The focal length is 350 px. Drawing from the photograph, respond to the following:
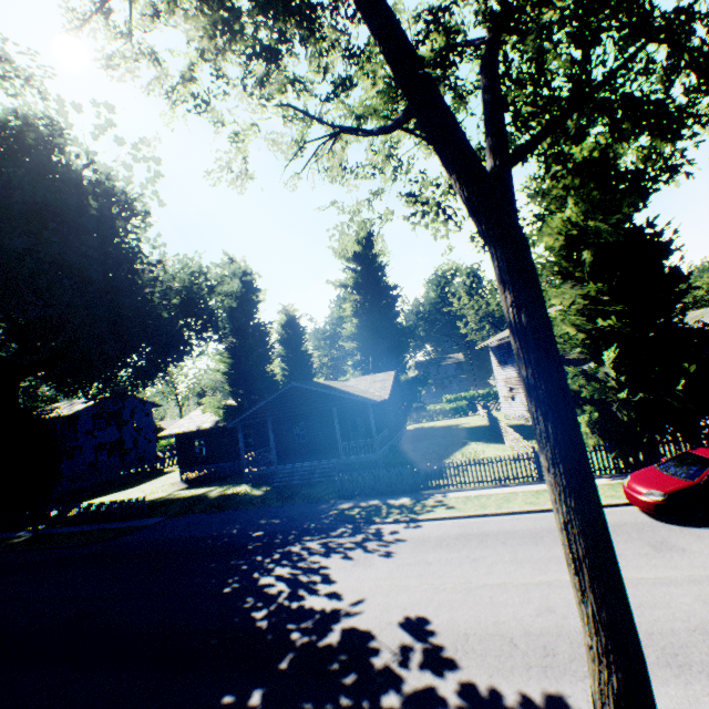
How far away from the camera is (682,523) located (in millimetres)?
10055

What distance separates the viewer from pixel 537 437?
3.70 meters

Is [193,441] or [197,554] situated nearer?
[197,554]

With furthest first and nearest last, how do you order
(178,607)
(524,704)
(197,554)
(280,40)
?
1. (197,554)
2. (178,607)
3. (280,40)
4. (524,704)

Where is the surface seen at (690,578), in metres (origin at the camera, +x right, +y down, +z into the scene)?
(7.28, 4.85, 7.67)

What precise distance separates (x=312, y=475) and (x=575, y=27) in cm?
2323

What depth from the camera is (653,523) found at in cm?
1034

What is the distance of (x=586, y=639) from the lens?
352 cm

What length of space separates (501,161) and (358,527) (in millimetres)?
13245

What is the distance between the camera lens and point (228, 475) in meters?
31.1

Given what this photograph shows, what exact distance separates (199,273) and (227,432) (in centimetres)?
1406

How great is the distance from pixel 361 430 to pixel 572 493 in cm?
3620

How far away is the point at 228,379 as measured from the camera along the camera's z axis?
34.0 metres

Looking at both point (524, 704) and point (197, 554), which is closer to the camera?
point (524, 704)

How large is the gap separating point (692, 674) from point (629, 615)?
4.29m

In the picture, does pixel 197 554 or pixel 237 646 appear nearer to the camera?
pixel 237 646

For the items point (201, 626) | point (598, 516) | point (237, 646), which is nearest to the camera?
point (598, 516)

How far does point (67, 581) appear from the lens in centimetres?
1338

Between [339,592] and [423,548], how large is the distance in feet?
10.1

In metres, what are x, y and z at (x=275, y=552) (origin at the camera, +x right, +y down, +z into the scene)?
(-2.86, 7.14, 12.80)

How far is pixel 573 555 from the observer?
3506 mm

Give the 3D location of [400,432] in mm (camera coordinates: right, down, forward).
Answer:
(4255, 7229, 32812)

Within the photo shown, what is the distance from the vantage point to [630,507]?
1162 cm
